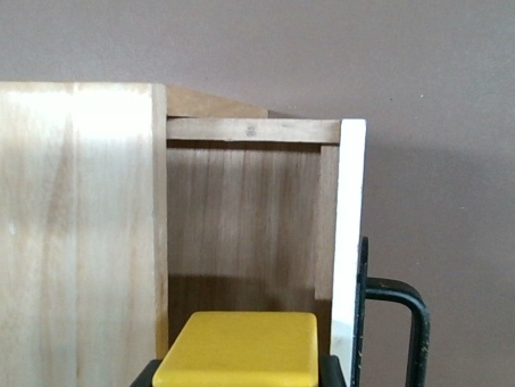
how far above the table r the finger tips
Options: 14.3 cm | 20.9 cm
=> 20.9 cm
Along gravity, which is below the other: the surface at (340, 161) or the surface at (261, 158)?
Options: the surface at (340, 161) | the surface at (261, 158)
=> the surface at (261, 158)
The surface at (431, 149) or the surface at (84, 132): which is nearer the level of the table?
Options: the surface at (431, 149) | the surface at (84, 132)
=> the surface at (431, 149)
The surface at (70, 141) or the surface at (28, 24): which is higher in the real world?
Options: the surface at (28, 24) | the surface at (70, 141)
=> the surface at (70, 141)
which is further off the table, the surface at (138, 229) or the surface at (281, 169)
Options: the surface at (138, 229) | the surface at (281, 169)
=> the surface at (138, 229)
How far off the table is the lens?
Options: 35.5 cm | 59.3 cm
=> 35.5 cm
